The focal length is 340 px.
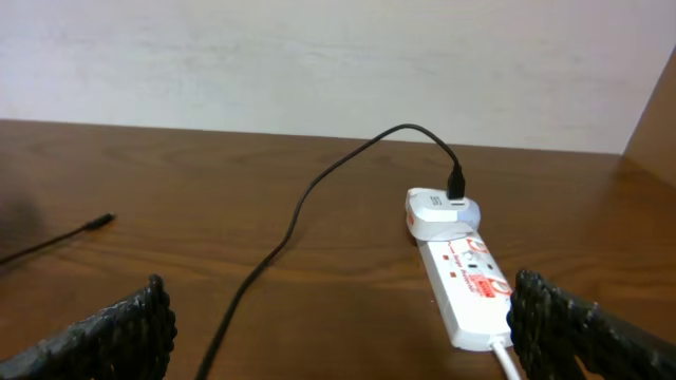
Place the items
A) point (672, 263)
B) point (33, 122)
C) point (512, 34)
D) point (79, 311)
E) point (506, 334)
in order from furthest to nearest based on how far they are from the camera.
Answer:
point (33, 122) > point (512, 34) > point (672, 263) > point (79, 311) > point (506, 334)

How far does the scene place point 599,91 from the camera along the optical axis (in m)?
0.58

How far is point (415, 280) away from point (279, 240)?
147 millimetres

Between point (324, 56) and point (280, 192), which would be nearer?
point (280, 192)

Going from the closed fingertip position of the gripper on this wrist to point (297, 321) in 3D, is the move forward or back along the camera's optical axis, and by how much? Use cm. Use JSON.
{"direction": "forward", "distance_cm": 18.9}

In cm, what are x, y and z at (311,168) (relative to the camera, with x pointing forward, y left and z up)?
(51.7, 3.6, 3.0)

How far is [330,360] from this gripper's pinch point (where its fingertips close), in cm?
18.6

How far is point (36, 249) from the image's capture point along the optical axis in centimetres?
33.5

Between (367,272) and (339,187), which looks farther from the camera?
(339,187)

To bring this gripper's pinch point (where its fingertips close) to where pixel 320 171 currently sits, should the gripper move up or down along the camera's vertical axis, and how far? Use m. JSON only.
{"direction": "up", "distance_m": 0.060}

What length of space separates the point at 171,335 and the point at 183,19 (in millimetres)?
553

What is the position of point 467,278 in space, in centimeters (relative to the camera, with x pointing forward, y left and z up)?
(30.2, -11.7, -7.9)

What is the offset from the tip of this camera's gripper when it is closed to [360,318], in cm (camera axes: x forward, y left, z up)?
(19.5, -2.2, -7.5)

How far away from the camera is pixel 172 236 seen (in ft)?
1.20

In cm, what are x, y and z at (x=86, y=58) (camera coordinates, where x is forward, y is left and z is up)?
(54.9, 40.2, 21.0)

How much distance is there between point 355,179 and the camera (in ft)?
1.62

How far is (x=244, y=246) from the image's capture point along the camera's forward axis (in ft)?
1.18

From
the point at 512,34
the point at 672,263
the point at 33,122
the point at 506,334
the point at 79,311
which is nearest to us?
the point at 506,334

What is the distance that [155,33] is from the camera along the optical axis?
0.53m

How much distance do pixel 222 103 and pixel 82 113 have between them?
0.25 meters

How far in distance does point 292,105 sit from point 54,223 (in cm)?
36.8

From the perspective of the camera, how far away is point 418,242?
14.28 inches

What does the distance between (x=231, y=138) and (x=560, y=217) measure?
1.670 ft

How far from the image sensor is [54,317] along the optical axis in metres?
0.27

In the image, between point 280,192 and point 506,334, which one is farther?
point 280,192

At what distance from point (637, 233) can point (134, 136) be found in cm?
74.5

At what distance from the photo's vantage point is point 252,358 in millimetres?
253
